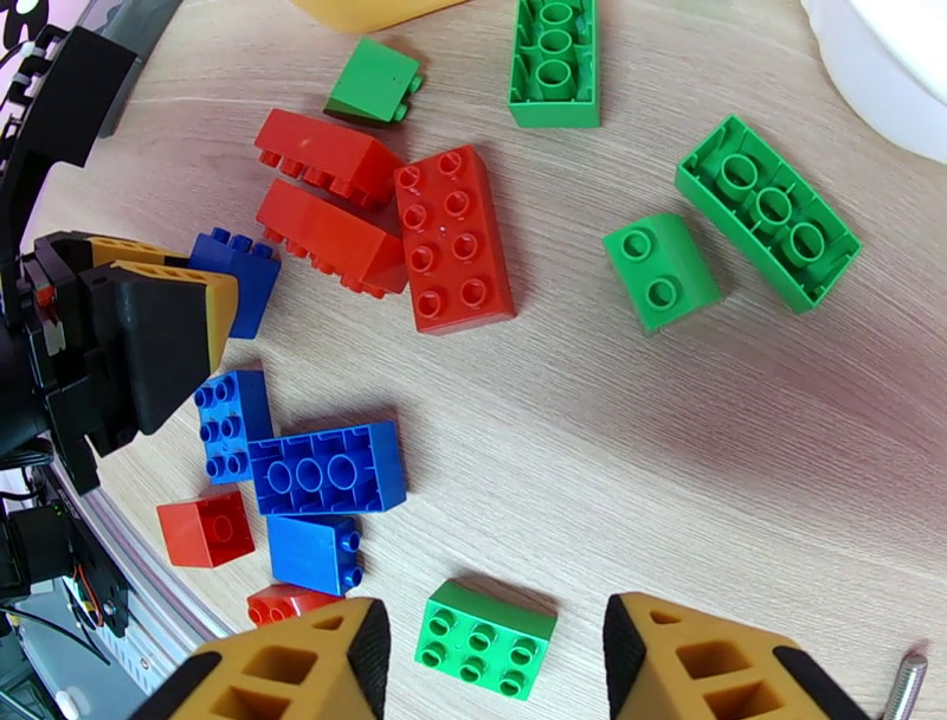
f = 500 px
what's the forward distance to the large green brick at (484, 641) from the fingertips along the gripper's axis
Answer: 4.3 cm.
what's the forward distance to the smaller blue brick at (314, 551) from the fingertips along the gripper's axis
Answer: 7.6 cm.
How should I move, left or right, to get my gripper in line with the smaller blue brick at (314, 551)?
Answer: Left.
Give the vertical distance between the gripper's pointing direction and the large green brick at (484, 641) in the hand-mounted camera view.
Answer: Down 7.7 cm.
